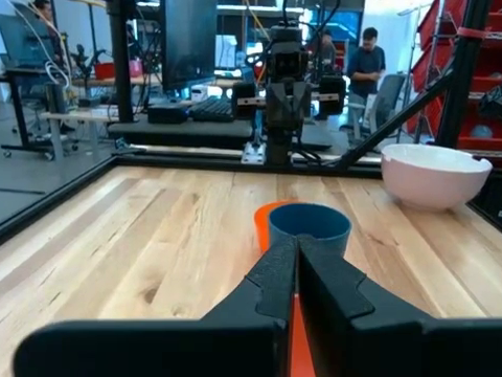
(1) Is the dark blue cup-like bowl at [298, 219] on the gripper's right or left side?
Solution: right
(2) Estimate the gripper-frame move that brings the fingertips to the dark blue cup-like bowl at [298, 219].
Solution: right: 2.4 centimeters, down: 9.4 centimeters and forward: 23.1 centimeters
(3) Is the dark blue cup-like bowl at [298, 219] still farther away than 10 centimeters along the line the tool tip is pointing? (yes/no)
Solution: yes
